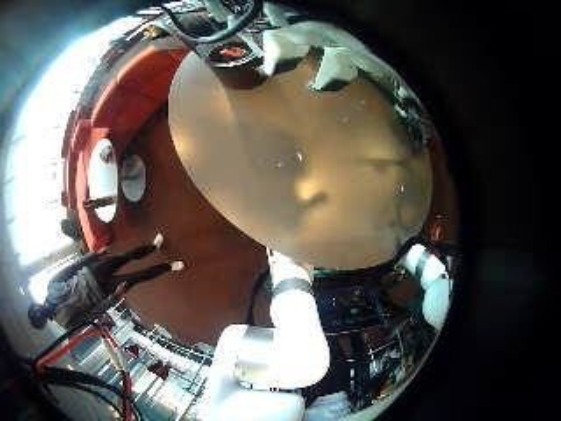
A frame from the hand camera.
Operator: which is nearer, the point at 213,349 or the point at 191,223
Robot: point at 191,223
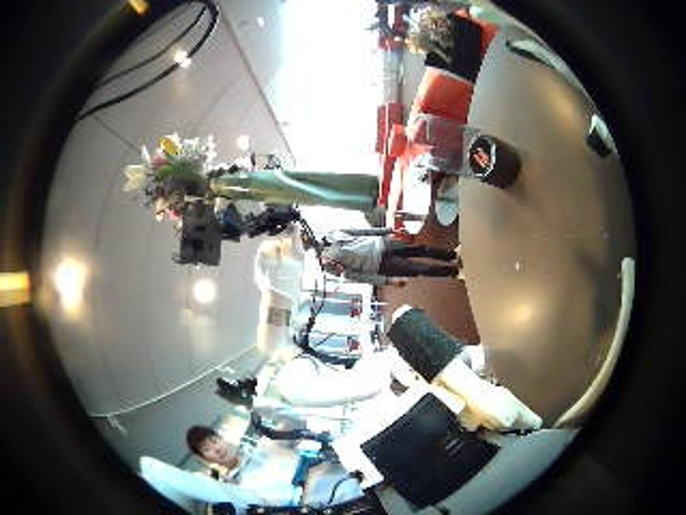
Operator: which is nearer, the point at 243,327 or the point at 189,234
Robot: point at 189,234
